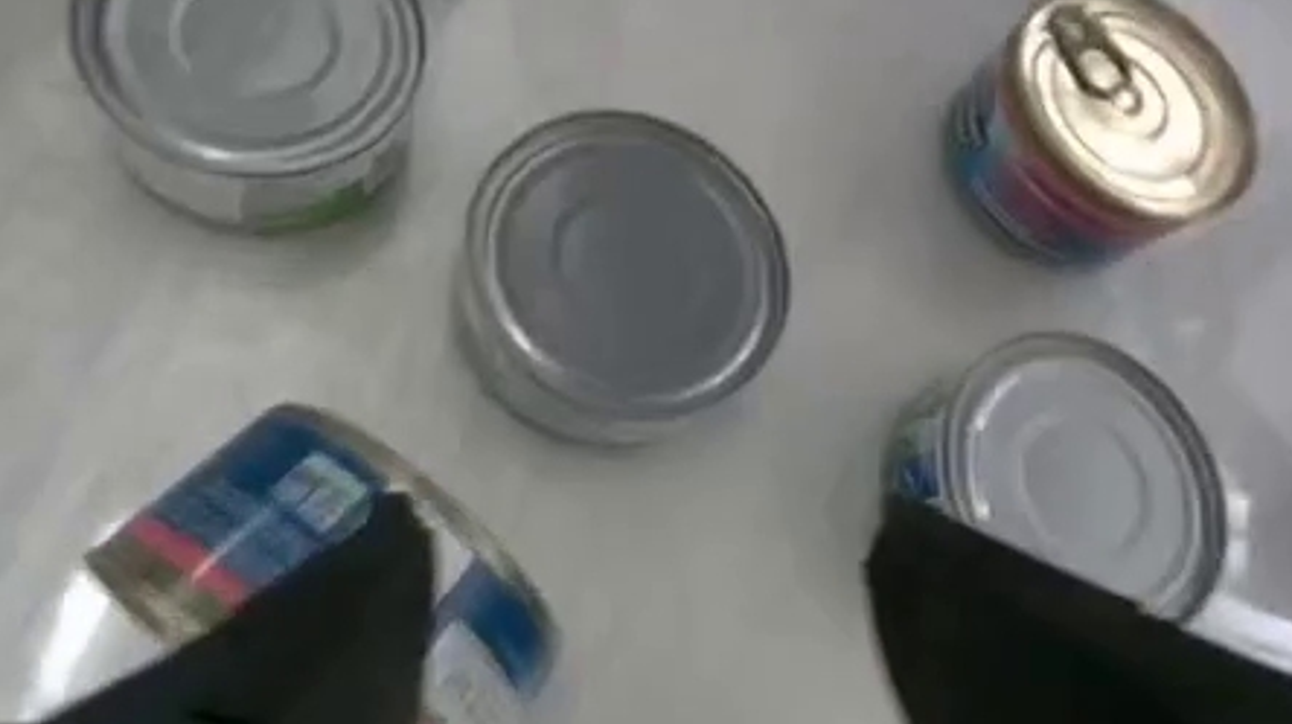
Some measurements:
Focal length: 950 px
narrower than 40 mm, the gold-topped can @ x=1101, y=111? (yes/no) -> No
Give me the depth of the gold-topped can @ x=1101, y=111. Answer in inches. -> Close to 10.9 in.
